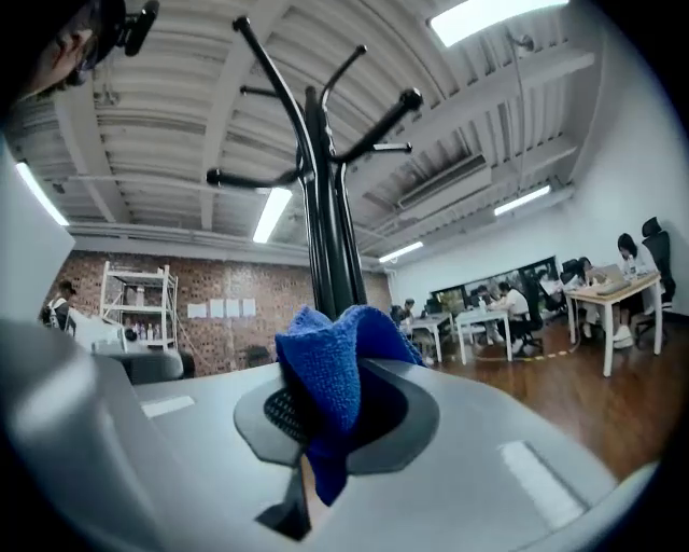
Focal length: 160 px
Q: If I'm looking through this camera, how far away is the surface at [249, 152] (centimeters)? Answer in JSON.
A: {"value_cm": 146.7}
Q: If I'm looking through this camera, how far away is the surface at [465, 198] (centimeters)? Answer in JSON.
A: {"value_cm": 229.4}
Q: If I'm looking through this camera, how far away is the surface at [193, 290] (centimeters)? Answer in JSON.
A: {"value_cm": 219.4}
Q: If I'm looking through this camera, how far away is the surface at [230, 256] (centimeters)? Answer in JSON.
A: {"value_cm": 271.1}
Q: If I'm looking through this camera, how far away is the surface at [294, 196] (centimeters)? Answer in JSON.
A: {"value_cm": 235.0}
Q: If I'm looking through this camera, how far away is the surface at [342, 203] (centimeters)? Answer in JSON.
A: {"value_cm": 17.2}
